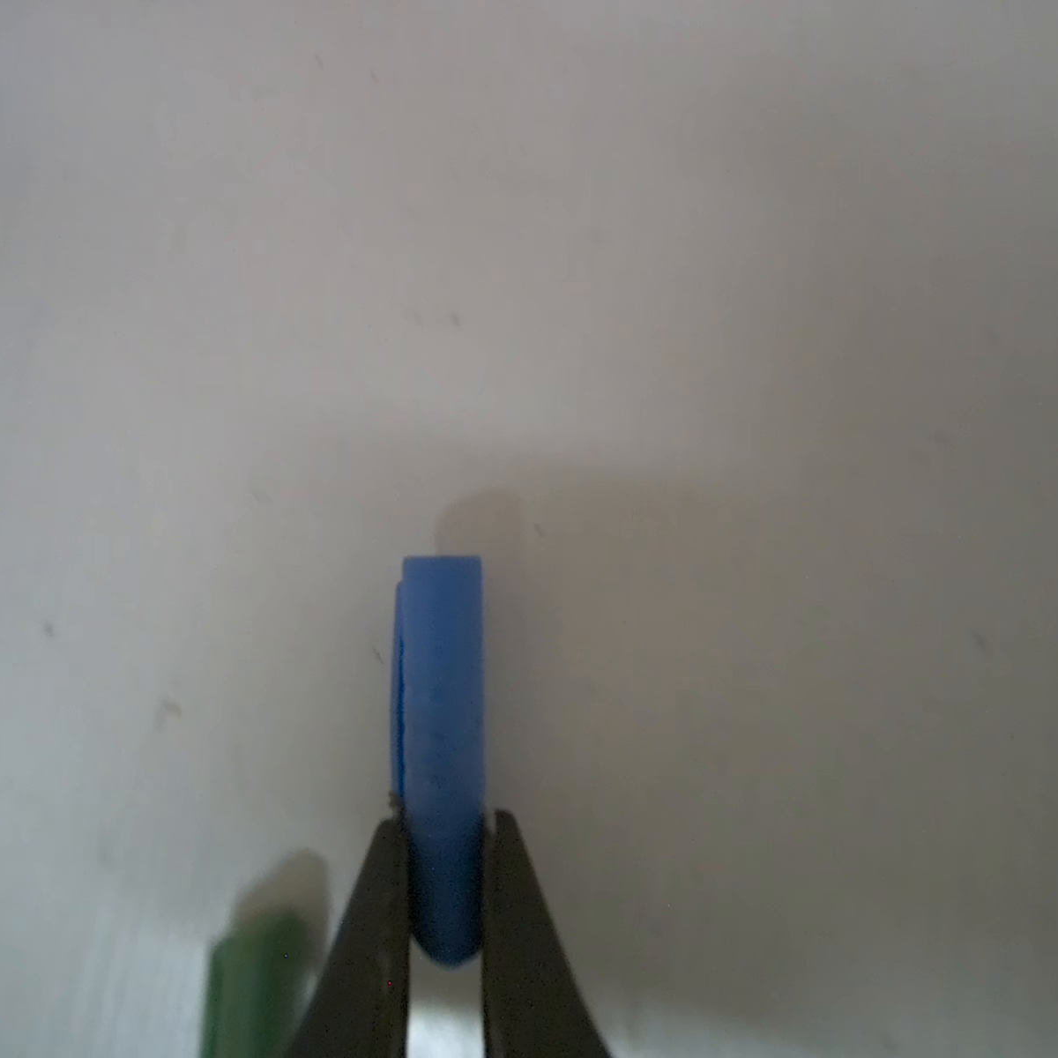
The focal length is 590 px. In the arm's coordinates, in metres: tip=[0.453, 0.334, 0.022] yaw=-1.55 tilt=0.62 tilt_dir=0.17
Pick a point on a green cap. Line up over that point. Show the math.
Green cap: pixel (257, 971)
Where the gripper would land: (436, 851)
Gap right in the image ≈ -0.030 m
Gap up in the image ≈ -0.018 m
Image right, in the arm's axes = (cos(yaw), sin(yaw)) = (cos(-1.55), sin(-1.55)) = (0.021, -1.000)
Image up, in the arm's axes = (-sin(yaw), cos(yaw)) = (1.000, 0.021)
Move = gap right · image right + gap up · image up = -0.030 · (0.021, -1.000) + (-0.018) · (1.000, 0.021) = (-0.019, 0.030) m
Target = tip + move = (0.453, 0.334) + (-0.019, 0.030) = (0.434, 0.364) m
Distance to move = √((-0.019)² + 0.030²) = 0.036 m
Lined up already (within 0.02 m)? 0.036 ≥ 0.02, so no
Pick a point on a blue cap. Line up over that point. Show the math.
Blue cap: pixel (440, 715)
Where the gripper would land: (436, 851)
Gap right in the image ≈ 0.001 m
Gap up in the image ≈ 0.022 m
Image right, in the arm's axes = (cos(yaw), sin(yaw)) = (cos(-1.55), sin(-1.55)) = (0.021, -1.000)
Image up, in the arm's axes = (-sin(yaw), cos(yaw)) = (1.000, 0.021)
Move = gap right · image right + gap up · image up = 0.001 · (0.021, -1.000) + 0.022 · (1.000, 0.021) = (0.022, -0.001) m
Target = tip + move = (0.453, 0.334) + (0.022, -0.001) = (0.475, 0.333) m
Distance to move = √(0.022² + (-0.001)²) = 0.022 m
Lined up already (within 0.02 m)? 0.022 ≥ 0.02, so no
